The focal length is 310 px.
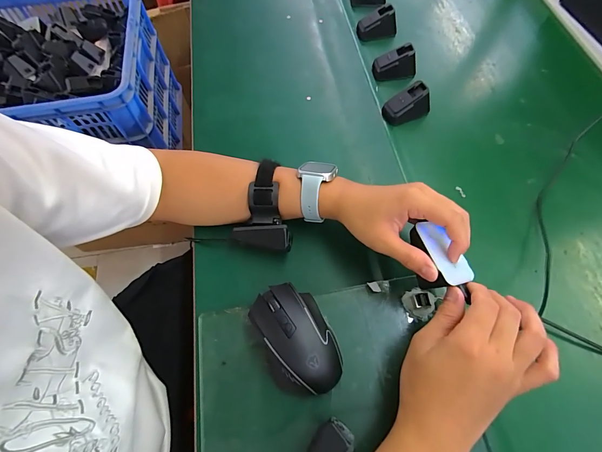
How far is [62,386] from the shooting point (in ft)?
0.955

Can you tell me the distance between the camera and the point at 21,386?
25.3cm

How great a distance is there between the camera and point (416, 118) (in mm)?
482

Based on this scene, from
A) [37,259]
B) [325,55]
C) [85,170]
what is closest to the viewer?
[37,259]

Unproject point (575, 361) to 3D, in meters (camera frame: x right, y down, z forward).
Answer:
(0.302, 0.149, 0.344)

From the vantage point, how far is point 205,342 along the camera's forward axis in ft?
1.155

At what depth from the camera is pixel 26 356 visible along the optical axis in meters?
0.248

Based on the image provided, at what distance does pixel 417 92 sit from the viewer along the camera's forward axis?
1.552ft

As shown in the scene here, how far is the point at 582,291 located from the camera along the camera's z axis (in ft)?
1.229

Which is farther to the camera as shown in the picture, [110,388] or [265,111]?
[265,111]

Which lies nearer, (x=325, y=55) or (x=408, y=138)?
(x=408, y=138)

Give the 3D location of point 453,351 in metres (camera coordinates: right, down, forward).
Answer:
(0.123, 0.101, 0.253)

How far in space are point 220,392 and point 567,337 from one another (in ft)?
1.273

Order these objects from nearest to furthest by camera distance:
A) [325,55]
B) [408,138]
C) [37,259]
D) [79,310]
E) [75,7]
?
[37,259] < [79,310] < [408,138] < [325,55] < [75,7]

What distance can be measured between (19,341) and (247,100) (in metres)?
0.422

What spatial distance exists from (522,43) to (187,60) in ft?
2.864

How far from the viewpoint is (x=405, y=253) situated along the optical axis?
30.1 cm

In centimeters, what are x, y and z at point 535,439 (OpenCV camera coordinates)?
(23.1, 21.1, 30.9)

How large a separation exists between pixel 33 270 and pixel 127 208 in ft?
0.325

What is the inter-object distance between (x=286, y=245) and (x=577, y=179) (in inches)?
16.49

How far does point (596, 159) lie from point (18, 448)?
2.346 ft

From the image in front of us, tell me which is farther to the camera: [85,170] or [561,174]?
[561,174]

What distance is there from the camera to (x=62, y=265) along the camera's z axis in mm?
292
